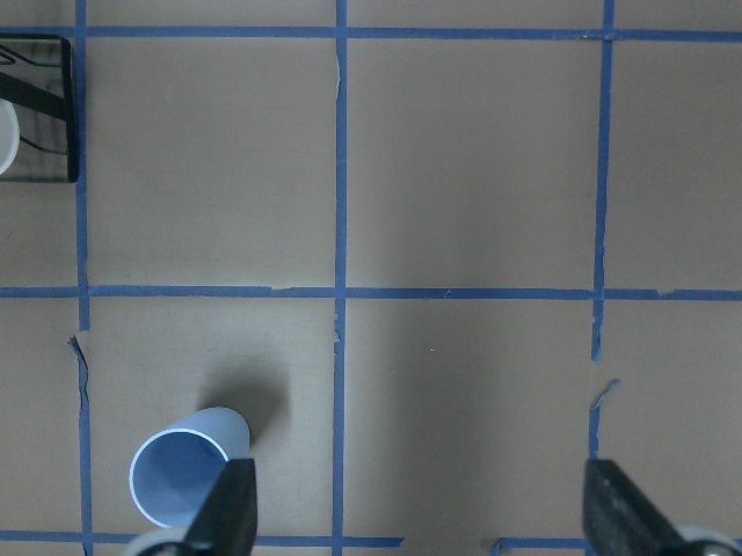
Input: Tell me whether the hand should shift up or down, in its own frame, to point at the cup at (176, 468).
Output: Down.
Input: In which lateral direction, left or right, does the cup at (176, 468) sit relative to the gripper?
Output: Left.
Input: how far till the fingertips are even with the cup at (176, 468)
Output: 29.0cm.
